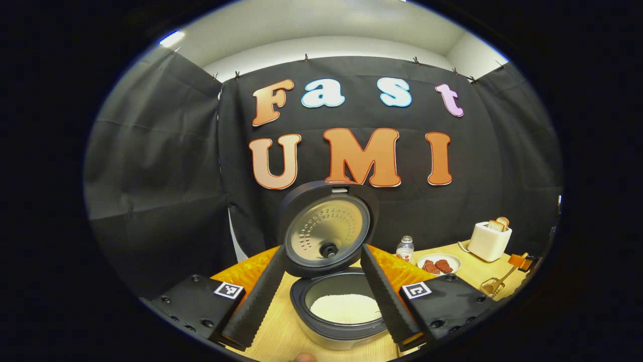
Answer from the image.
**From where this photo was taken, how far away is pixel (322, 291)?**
I'd estimate 28.9 cm.

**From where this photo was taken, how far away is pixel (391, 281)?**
I'd estimate 7.9 cm.

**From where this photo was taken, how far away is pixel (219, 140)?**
I'd estimate 83.3 cm.

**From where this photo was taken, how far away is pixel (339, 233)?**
I'd estimate 31.0 cm.

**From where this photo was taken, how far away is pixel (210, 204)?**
I'd estimate 71.8 cm.

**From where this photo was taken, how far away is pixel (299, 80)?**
I'd estimate 74.3 cm.

